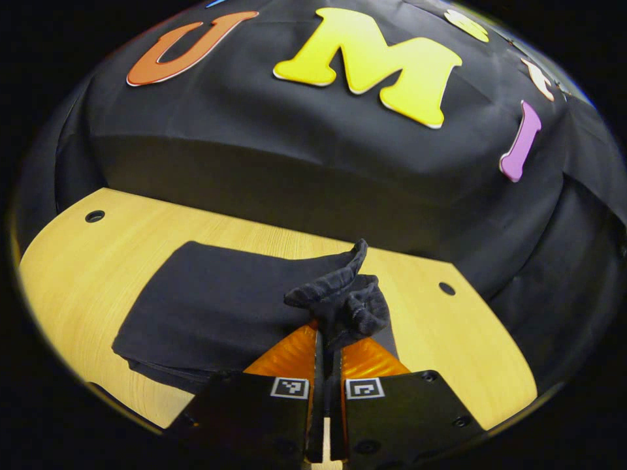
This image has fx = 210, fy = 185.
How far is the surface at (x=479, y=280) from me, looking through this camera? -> 624 millimetres
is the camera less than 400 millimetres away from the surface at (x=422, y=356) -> Yes
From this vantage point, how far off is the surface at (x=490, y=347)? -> 255 millimetres
